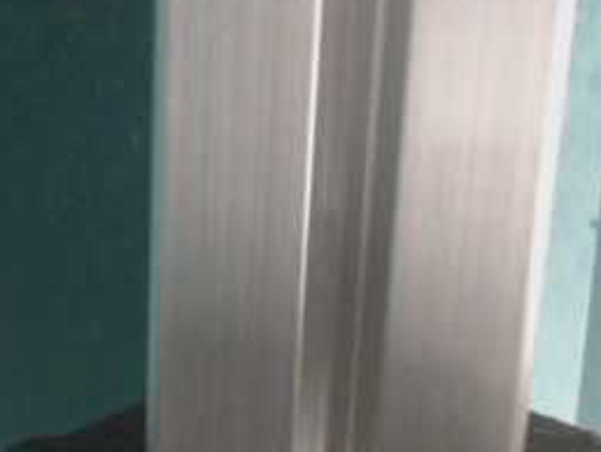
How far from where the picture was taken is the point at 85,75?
18.4 cm

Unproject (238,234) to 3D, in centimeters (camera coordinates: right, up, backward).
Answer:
(-0.5, -0.1, -11.3)

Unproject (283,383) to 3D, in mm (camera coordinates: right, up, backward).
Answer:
(-1, -12, -115)

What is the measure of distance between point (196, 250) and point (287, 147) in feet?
0.034

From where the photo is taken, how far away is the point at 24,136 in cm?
18.6

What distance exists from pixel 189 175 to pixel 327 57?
0.55 inches

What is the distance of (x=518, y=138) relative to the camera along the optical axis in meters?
0.112

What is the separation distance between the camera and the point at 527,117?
112 millimetres

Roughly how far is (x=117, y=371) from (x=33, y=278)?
0.054 ft

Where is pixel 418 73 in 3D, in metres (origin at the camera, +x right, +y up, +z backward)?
(0.009, 0.011, -0.111)

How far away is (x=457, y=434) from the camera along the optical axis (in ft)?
0.376

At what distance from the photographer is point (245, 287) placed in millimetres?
114

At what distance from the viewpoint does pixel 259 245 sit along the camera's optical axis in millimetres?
113

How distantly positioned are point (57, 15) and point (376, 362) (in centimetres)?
8.4

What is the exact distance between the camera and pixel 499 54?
0.111 m

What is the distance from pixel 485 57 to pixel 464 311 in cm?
1.9

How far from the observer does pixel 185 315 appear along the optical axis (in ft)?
0.372

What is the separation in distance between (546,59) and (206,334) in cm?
3.3
